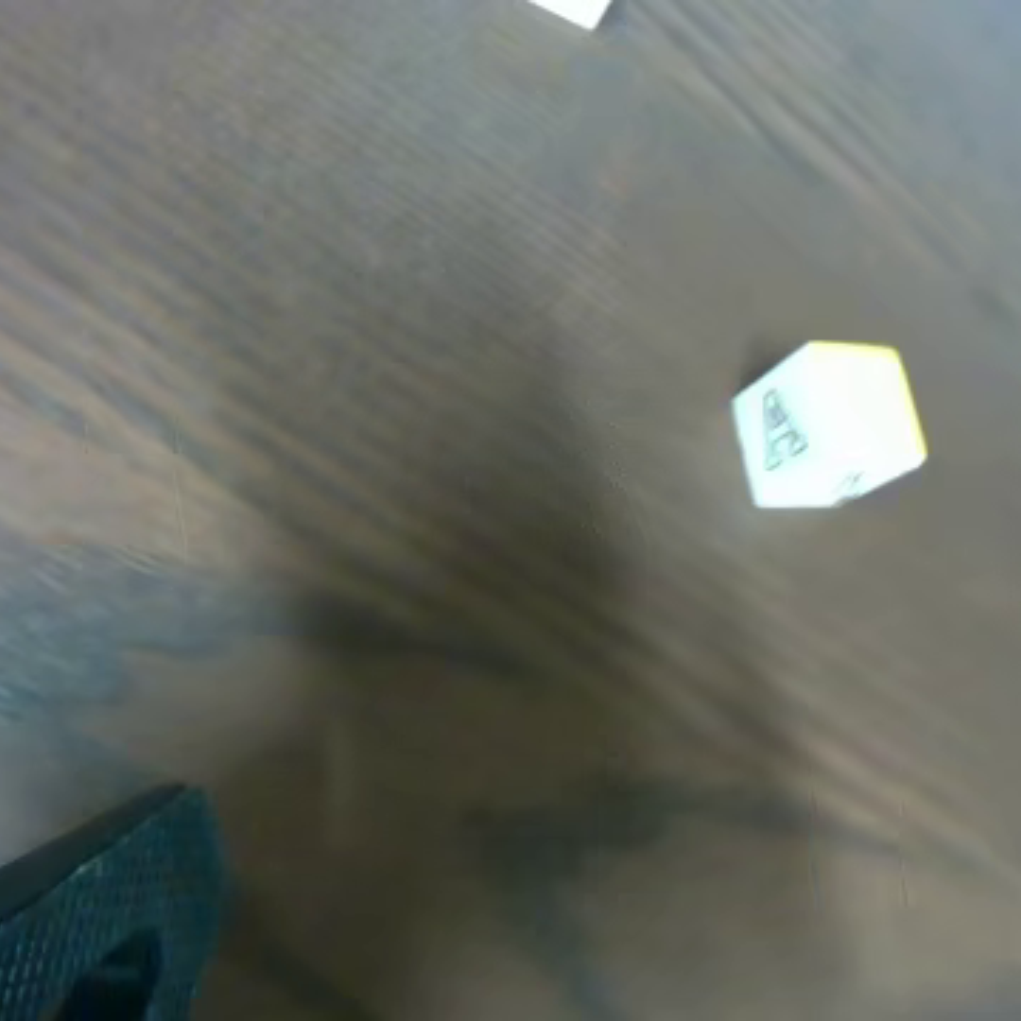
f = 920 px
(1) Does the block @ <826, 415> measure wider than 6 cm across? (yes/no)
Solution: no
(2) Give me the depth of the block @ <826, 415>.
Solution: That's 20.8 cm.
